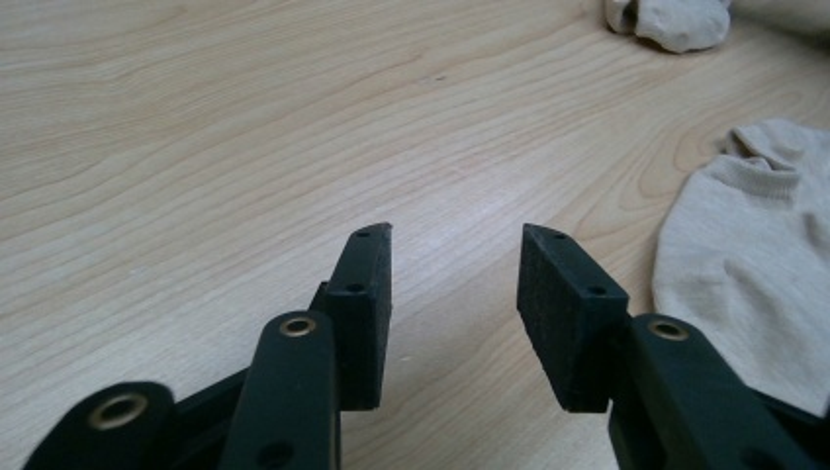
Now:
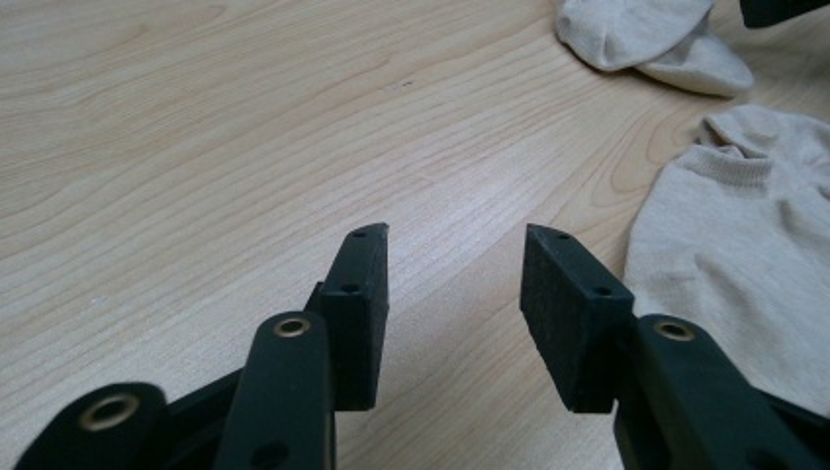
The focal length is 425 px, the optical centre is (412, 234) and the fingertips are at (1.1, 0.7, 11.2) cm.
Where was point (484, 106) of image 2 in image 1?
[515, 105]
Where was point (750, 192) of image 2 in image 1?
[776, 204]
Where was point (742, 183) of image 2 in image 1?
[769, 194]
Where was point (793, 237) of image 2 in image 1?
[818, 250]
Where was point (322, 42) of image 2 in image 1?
[356, 33]
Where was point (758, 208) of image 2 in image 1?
[784, 220]
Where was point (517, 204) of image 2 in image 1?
[548, 202]
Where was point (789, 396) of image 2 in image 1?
[805, 401]
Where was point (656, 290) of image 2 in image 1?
[685, 293]
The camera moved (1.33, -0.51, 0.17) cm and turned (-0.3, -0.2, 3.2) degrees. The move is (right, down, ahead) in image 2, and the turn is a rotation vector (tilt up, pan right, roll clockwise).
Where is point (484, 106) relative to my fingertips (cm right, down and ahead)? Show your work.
Match in image 1: (515, 105)
Lens distortion: small
Without the rotation = (515, 105) rotated by (0.3, 0.2, -3.2) degrees = (509, 97)
Parallax in x = 509 - 484 = 25 px
Pixels from centre = 509 - 412 = 97 px
Depth = (focal length × move right - pixels from centre × move ahead) / parallax = (425 × 1.33 - 97 × 0.17) / 25 = (565.25 - 16.49) / 25 = 548.76 / 25 = 22.0 cm
Right of the camera = (x - centre x) × depth / focal length = (484 - 412) × 22.0 / 425 = 3.7 cm
Down from the camera = (y - centre y) × depth / focal length = (106 - 234) × 22.0 / 425 = -6.6 cm
From the fingertips = (right, down, depth) - fingertips = (3.7, -6.6, 22.0) - (1.1, 0.7, 11.2) = (2.6, -7.3, 10.8) cm
Between the fingers? no
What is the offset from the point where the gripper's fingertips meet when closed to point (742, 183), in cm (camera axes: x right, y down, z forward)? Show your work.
Match in image 1: (769, 194)
Lens distortion: small
Without the rotation = (769, 194) rotated by (0.3, 0.2, -3.2) degrees = (769, 172)
Parallax in x = 769 - 742 = 27 px
Pixels from centre = 769 - 412 = 357 px
Depth = (focal length × move right - pixels from centre × move ahead) / parallax = (425 × 1.33 - 357 × 0.17) / 27 = (565.25 - 60.69) / 27 = 504.56 / 27 = 18.7 cm
Right of the camera ≈ 14.7 cm
Down from the camera ≈ -2.3 cm
From the fingertips = (right, down, depth) - fingertips = (14.7, -2.3, 18.7) - (1.1, 0.7, 11.2) = (13.6, -3.0, 7.5) cm
Between the fingers? no
